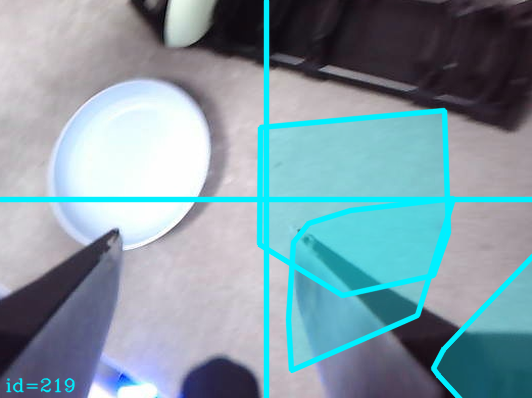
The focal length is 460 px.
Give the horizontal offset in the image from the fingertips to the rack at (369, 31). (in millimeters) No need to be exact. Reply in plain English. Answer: 164 mm to the right to line up with the rack at (369, 31).
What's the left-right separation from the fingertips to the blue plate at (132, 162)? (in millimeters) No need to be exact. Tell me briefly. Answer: Probably 95 mm to the left.
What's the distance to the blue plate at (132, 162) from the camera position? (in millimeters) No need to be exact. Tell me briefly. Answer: Approximately 538 mm.
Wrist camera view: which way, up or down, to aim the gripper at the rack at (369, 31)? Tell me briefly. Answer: Up, in its own frame.
